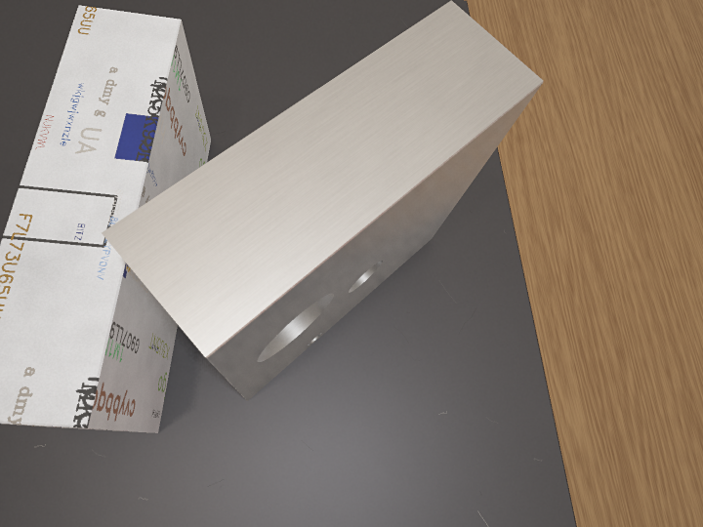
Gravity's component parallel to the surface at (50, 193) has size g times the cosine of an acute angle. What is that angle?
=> 90 deg.
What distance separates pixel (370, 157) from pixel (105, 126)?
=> 15.1 centimeters.
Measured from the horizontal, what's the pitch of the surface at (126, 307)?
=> 90 deg.
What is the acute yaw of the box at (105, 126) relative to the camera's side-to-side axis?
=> 87 deg.
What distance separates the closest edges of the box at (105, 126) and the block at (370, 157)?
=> 1.2 centimeters.
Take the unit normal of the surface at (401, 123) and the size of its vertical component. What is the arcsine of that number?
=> 90 deg.
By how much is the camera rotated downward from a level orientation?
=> 69 deg.
